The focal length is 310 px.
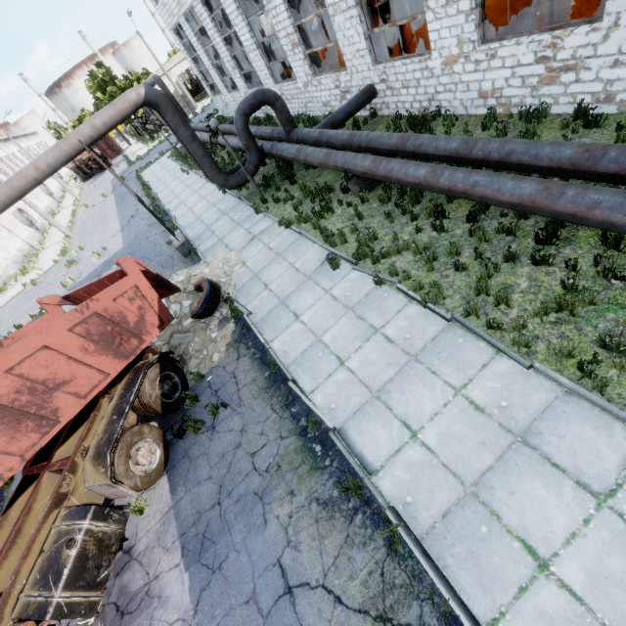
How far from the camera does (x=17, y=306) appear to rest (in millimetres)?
21797

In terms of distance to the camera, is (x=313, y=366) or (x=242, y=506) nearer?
(x=242, y=506)

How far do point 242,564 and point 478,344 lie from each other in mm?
5331

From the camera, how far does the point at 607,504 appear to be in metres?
3.62

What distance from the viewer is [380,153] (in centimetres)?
941

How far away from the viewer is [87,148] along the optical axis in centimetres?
1027

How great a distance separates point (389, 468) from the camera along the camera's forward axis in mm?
4891

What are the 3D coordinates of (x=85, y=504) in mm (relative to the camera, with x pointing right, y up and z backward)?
(-4263, -3584, -5867)

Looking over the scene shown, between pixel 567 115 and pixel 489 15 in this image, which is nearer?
pixel 567 115

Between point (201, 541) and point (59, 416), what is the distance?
3241mm

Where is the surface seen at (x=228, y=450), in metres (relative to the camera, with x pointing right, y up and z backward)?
(-1.75, -2.84, -6.47)

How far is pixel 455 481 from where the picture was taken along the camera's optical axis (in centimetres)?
441

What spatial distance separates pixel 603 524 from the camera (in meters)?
3.54

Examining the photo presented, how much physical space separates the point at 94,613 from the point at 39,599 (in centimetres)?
82

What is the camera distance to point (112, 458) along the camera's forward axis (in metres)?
5.98

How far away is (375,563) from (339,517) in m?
0.74

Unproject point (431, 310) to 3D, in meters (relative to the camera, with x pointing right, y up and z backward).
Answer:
(2.37, 0.05, -6.24)

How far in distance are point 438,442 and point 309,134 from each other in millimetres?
11820

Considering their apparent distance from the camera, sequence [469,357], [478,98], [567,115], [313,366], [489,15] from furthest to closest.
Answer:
[489,15], [478,98], [567,115], [313,366], [469,357]

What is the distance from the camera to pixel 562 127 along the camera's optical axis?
768cm

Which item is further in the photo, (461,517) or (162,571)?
(162,571)

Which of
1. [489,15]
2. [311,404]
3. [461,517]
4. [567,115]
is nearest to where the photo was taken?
[461,517]

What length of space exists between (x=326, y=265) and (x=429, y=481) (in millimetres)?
5806
